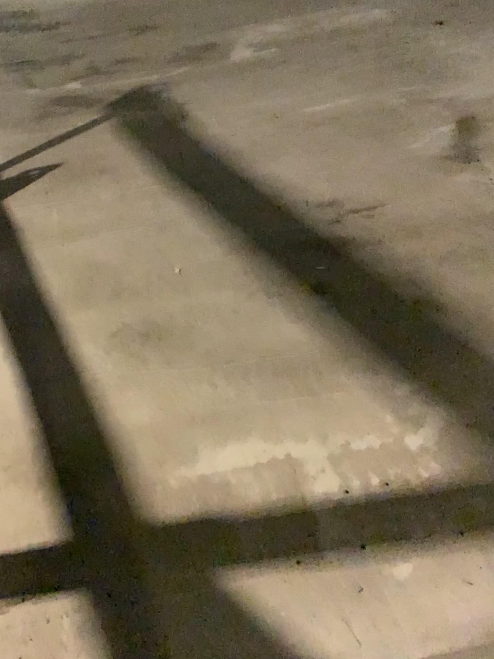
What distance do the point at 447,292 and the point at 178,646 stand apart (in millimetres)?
1979

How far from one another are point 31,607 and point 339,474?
3.64ft

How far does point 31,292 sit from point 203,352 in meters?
1.03

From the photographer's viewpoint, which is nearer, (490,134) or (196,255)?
(196,255)

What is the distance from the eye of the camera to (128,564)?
2.50 metres

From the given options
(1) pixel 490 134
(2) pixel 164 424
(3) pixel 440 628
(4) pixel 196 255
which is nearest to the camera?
(3) pixel 440 628

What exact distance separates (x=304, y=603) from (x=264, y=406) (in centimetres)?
86

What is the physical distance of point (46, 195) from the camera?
4.53 m

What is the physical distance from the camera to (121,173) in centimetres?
469

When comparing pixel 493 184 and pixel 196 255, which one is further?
pixel 493 184

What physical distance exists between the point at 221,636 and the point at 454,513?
862 millimetres

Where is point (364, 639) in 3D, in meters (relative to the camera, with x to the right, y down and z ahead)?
(0.33, 0.88, 2.24)

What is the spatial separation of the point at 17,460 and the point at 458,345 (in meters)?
1.83

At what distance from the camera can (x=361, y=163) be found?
4.56m

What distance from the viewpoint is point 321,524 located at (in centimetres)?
255

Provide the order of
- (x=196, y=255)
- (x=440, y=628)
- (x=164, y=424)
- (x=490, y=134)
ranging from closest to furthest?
(x=440, y=628)
(x=164, y=424)
(x=196, y=255)
(x=490, y=134)

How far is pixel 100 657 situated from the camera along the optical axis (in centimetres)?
225

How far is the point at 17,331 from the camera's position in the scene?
351 centimetres

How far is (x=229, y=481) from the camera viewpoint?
2.74m

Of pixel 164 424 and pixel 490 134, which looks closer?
pixel 164 424

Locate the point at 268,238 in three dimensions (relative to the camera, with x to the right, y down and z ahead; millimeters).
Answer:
(112, -480, 3979)

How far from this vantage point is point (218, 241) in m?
3.99

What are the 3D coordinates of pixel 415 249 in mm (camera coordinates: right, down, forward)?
(831, -399, 3782)
